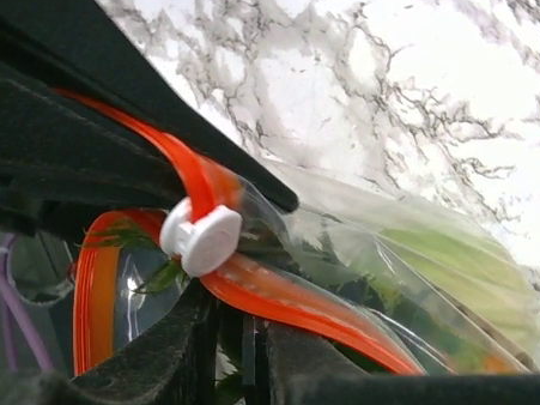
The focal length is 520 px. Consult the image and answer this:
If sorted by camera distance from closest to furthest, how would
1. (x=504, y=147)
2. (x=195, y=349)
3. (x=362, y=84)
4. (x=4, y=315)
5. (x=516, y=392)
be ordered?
(x=516, y=392), (x=195, y=349), (x=504, y=147), (x=362, y=84), (x=4, y=315)

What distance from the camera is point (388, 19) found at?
1.267 ft

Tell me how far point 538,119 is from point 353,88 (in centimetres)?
12.4

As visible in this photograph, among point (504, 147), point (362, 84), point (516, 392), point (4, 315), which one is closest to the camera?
point (516, 392)

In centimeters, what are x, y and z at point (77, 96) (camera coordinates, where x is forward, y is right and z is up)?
(10.0, -3.7, 2.1)

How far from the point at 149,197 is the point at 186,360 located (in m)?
0.053

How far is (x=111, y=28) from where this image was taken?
0.097 m

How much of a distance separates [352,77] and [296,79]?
4.4 cm

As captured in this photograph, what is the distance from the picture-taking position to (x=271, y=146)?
39.3 cm

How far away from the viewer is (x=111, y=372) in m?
0.078

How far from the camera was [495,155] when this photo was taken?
0.329 metres

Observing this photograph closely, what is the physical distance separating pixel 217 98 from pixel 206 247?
33.6 cm

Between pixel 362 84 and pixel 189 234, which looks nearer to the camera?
pixel 189 234

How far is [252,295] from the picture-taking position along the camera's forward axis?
4.30 inches

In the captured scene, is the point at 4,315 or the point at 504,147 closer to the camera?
the point at 504,147

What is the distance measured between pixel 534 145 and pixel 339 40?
16.0cm

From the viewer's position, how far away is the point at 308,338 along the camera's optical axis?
9.5cm

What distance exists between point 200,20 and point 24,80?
39.4 cm

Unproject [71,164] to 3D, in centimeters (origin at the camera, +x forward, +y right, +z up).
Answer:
(9.6, -3.7, 0.7)

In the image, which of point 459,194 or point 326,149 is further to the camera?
point 326,149

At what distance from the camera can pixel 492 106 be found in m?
0.339

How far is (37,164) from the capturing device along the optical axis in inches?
3.67

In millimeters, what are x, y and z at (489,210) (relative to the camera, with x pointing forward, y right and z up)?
(321, 135, -5)
